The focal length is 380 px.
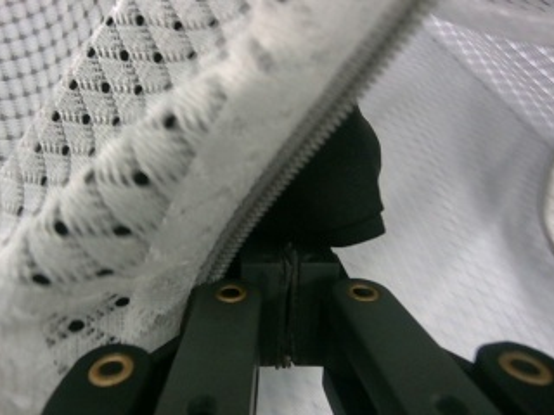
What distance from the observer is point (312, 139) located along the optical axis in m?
0.07

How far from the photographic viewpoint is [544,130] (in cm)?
22.6

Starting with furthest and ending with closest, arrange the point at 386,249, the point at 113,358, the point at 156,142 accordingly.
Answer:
the point at 386,249, the point at 156,142, the point at 113,358

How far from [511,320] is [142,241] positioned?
151mm

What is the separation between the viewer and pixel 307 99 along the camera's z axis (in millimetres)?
68

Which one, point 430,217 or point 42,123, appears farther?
point 430,217

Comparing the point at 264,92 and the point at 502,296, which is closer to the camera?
the point at 264,92

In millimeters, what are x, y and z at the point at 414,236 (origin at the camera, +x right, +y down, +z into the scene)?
(58, 12, 166)

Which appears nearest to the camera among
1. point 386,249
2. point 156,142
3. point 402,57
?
point 156,142

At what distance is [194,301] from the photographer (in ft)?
0.24

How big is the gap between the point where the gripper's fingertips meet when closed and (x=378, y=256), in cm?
6.0

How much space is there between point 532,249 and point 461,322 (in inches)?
2.29

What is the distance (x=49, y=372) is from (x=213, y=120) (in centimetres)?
6.7

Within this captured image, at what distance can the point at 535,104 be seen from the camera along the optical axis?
23.3 centimetres

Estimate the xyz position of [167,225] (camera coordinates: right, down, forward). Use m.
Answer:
(-0.022, 0.004, 0.075)

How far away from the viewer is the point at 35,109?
143 millimetres

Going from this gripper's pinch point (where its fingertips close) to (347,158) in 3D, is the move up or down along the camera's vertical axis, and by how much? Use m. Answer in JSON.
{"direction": "up", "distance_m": 0.020}

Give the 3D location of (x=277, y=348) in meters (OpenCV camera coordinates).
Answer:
(0.000, 0.032, 0.087)

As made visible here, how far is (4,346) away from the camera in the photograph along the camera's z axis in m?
0.07

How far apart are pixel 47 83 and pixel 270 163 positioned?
0.13 meters

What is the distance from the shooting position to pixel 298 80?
6.7 cm

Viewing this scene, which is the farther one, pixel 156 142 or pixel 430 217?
pixel 430 217

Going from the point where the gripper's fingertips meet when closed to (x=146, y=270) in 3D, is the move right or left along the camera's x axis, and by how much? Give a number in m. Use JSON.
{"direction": "left", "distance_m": 0.027}

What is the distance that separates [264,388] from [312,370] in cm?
1.8

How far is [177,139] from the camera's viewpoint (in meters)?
0.09

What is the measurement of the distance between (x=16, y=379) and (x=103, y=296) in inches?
1.00

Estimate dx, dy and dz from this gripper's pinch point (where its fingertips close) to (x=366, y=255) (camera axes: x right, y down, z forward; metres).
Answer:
(0.036, 0.011, 0.040)
